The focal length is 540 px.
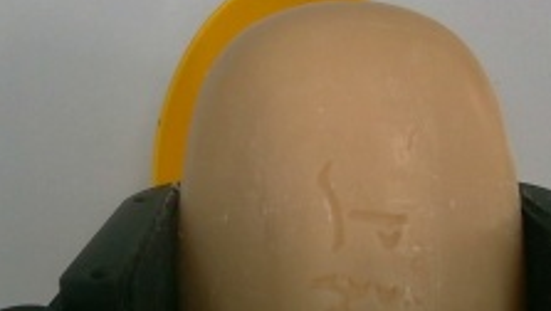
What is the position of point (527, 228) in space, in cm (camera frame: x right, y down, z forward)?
(4.0, 1.1, 8.2)

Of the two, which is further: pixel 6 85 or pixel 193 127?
pixel 6 85

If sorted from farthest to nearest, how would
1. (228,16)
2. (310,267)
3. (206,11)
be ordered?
(206,11) → (228,16) → (310,267)

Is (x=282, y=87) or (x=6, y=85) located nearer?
(x=282, y=87)

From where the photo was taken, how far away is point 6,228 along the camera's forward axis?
166 millimetres

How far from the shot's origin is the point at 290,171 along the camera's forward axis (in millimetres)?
74

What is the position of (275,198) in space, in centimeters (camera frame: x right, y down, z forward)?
(0.0, 0.6, 7.3)

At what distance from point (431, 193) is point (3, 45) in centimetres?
15.9

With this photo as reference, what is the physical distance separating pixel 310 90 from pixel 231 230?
0.02 meters

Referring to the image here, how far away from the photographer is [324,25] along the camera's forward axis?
8.4 centimetres

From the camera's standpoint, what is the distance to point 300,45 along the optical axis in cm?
8.2

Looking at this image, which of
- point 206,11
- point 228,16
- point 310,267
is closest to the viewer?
point 310,267

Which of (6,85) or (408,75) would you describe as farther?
(6,85)

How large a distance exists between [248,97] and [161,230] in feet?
0.08

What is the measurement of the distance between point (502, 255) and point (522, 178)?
12.1cm

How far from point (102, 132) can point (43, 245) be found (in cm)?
4.0

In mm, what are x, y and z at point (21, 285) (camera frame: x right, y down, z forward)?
(-76, 39, 162)

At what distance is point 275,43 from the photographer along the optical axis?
8.4 centimetres

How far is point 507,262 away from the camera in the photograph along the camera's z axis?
77mm

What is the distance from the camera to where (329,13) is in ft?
0.29

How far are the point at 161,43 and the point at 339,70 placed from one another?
11.9 centimetres

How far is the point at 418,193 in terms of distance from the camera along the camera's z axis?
7.2cm

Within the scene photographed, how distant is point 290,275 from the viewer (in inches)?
2.78
